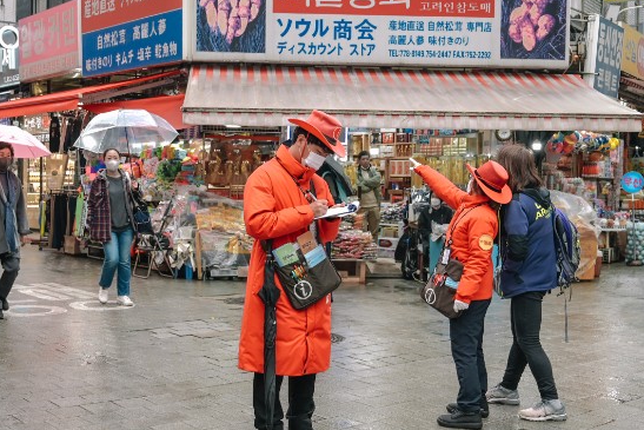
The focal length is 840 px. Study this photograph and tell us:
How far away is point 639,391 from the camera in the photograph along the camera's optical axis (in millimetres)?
6331

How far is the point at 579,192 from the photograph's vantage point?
48.8 feet

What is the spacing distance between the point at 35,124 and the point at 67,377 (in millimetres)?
14194

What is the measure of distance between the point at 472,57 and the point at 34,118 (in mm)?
10755

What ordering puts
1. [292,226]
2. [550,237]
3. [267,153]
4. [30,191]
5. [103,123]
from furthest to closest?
1. [30,191]
2. [267,153]
3. [103,123]
4. [550,237]
5. [292,226]

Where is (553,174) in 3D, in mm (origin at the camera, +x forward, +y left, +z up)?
(14999, -4096, 707)

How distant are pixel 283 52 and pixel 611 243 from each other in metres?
6.89

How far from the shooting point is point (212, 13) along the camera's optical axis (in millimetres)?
13517

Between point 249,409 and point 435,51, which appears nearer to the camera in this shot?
point 249,409

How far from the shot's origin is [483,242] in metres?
5.29

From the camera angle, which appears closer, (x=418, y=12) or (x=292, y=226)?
(x=292, y=226)

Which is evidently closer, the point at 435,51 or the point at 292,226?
the point at 292,226

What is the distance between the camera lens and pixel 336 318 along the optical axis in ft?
30.8

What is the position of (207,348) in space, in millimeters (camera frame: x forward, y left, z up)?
(7647, 1040, -1211)

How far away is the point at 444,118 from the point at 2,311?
655 centimetres

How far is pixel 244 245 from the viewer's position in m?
12.4

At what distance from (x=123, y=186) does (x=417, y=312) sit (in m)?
3.73

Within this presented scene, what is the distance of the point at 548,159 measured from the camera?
600 inches

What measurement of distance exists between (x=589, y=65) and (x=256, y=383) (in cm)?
1149

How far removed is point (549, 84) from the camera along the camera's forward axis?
13.9 metres

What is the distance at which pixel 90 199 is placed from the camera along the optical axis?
9652mm

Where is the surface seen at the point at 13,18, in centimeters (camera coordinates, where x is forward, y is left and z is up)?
(2199, 811, 517)

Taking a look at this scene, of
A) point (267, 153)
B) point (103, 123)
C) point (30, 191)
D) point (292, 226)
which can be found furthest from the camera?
point (30, 191)
